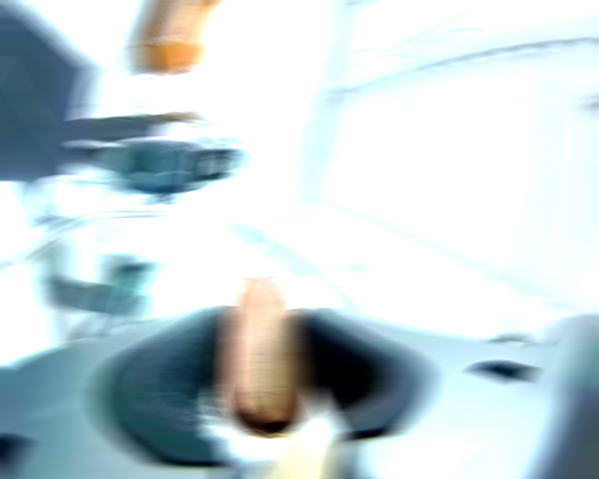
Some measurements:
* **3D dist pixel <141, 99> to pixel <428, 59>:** 2.7 m
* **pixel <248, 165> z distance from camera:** 2.9 m
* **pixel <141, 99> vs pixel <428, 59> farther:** pixel <428, 59>
